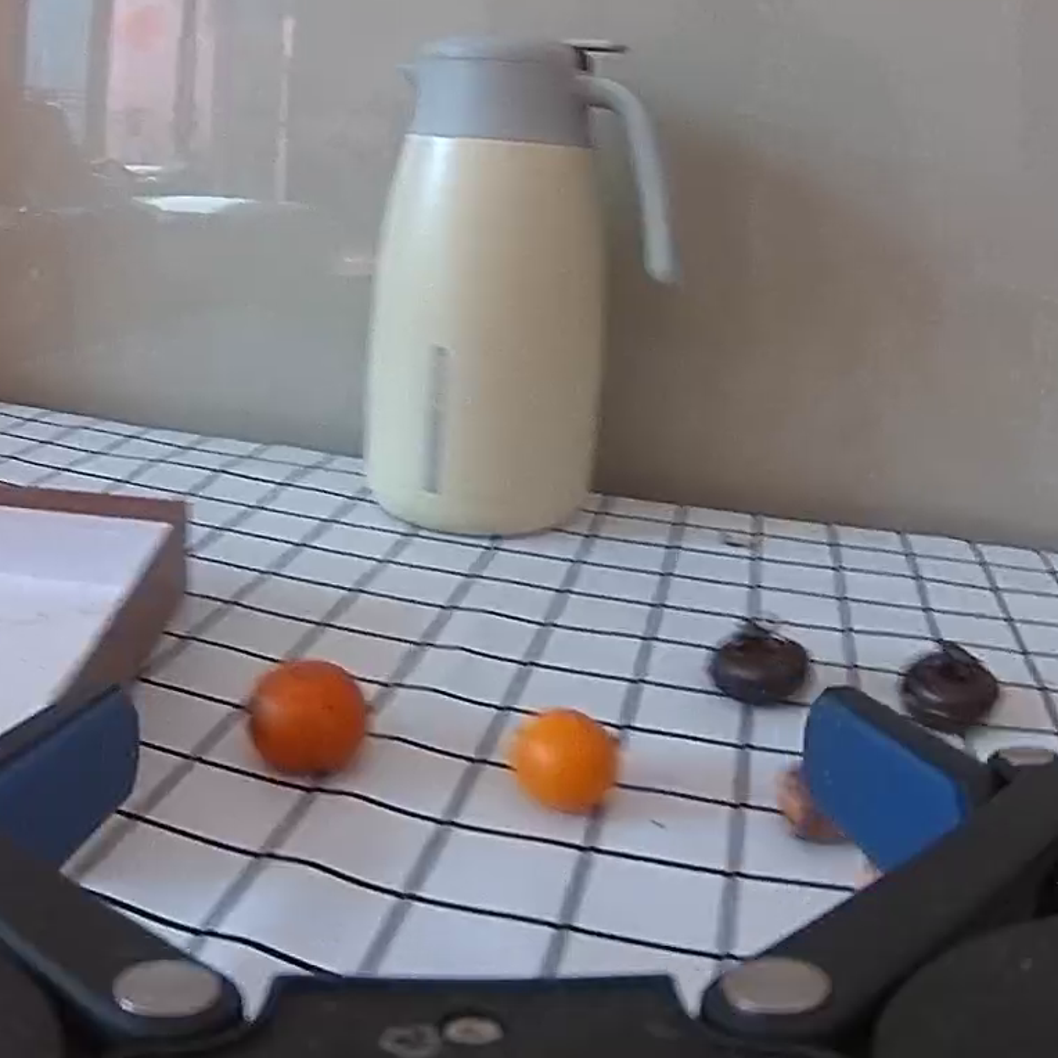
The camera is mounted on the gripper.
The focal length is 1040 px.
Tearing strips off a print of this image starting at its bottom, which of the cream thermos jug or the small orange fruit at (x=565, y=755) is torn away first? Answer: The small orange fruit
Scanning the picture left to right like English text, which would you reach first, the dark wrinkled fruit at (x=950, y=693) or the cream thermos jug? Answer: The cream thermos jug
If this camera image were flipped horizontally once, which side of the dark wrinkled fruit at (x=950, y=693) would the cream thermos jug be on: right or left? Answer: Right
